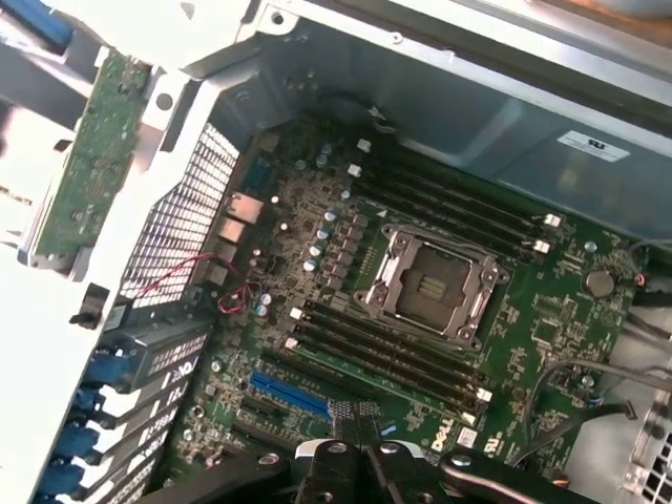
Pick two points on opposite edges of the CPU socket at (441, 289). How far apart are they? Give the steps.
Real span ≈ 8.4 cm
Edges: (381, 265), (485, 306)
Span in pixels = √((485 - 381)² + (306 - 265)²) = 112 px
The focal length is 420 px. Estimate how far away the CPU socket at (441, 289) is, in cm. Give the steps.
Distance = focal length · real span / span in pixels = 420 · 8.4 / 112 = 31.5 cm
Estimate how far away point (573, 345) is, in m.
0.308
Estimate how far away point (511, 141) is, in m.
0.237
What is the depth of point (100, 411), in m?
0.216
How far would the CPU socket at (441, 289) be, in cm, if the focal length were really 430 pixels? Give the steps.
Distance = focal length · real span / span in pixels = 430 · 8.4 / 112 = 32.2 cm
